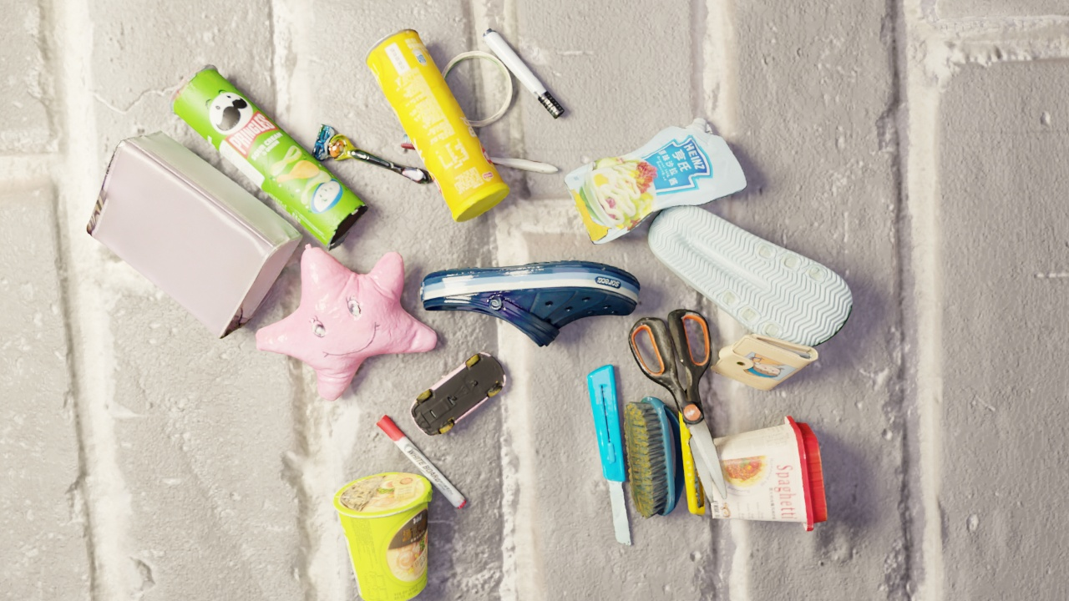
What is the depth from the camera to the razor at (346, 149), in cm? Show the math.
Opposite edges: (319, 130), (431, 182)
Physical span parallel to the image plane ≈ 14.5 cm
Apparent span = √((431 - 319)² + (182 - 130)²) = 123 px
Focal length ≈ 770 px
Distance from the camera = focal length · physical span / apparent span = 770 · 14.5 / 123 = 90.8 cm
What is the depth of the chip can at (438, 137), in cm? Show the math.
Opposite edges: (384, 39), (485, 212)
Physical span parallel to the image plane ≈ 22.5 cm
Apparent span = √((485 - 384)² + (212 - 39)²) = 200 px
Distance from the camera = focal length · physical span / apparent span = 770 · 22.5 / 200 = 86.6 cm
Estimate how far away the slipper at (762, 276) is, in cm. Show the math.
Opposite edges: (648, 229), (846, 322)
Physical span parallel to the image plane ≈ 25.5 cm
Apparent span = √((846 - 648)² + (322 - 229)²) = 219 px
Distance from the camera = focal length · physical span / apparent span = 770 · 25.5 / 219 = 89.7 cm
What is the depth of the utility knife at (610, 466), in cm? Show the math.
Opposite edges: (600, 367), (621, 543)
Physical span parallel to the image plane ≈ 21.6 cm
Apparent span = √((621 - 600)² + (543 - 367)²) = 177 px
Distance from the camera = focal length · physical span / apparent span = 770 · 21.6 / 177 = 94.0 cm
